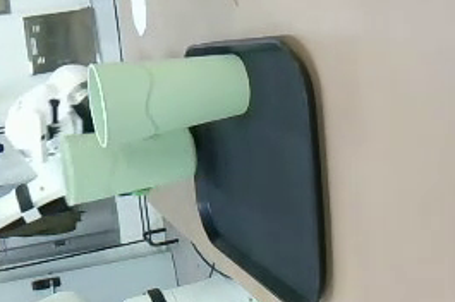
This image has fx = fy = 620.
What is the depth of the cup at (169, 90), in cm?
63.8
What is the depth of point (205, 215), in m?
0.846
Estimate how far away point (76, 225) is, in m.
4.481
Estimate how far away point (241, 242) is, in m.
0.743
